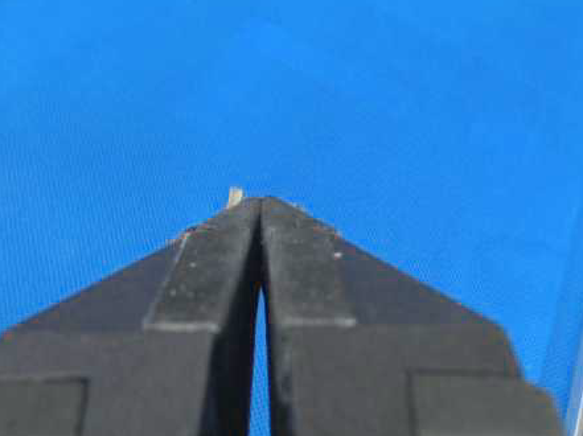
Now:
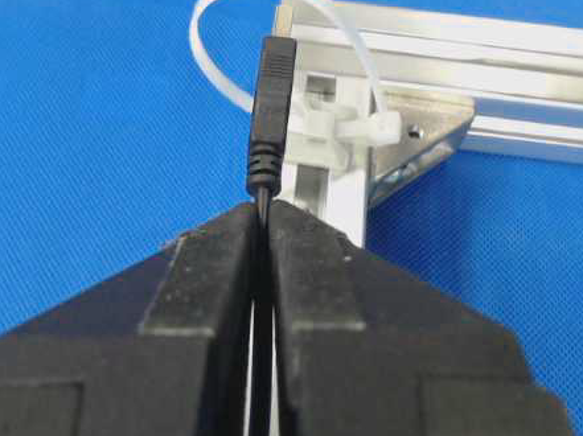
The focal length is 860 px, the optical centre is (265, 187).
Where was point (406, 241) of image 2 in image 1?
out of view
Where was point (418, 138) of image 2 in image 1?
out of view
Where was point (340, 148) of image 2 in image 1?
out of view
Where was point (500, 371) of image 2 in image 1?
on the gripper
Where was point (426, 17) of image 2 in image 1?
out of view
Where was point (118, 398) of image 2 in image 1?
on the gripper
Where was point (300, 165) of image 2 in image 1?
out of view
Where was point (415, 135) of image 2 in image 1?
out of view
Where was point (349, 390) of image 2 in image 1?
on the gripper
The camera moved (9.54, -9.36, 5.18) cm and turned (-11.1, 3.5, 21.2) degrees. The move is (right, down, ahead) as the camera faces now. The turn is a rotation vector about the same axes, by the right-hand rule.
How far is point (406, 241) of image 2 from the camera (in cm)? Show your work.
Match in image 1: out of view, so can't triangulate
Depth by eye ≈ 23.3 cm
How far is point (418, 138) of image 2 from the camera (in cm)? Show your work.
Match in image 1: out of view, so can't triangulate
Depth by eye ≈ 22.8 cm
